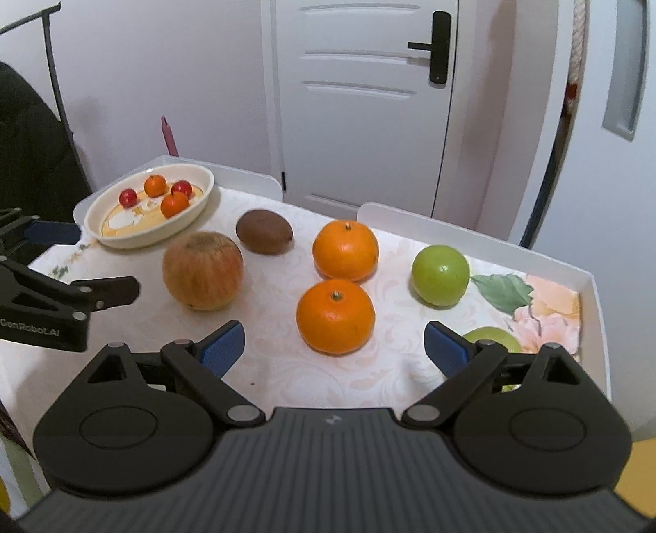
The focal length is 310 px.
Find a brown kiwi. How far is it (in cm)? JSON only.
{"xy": [265, 232], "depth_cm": 30.0}
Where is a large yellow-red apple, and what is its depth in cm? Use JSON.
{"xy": [202, 271], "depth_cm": 21.6}
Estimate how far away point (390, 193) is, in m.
1.274
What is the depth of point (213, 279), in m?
0.221
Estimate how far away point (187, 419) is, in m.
0.051
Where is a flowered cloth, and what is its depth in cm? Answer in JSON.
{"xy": [545, 311], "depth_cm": 24.2}
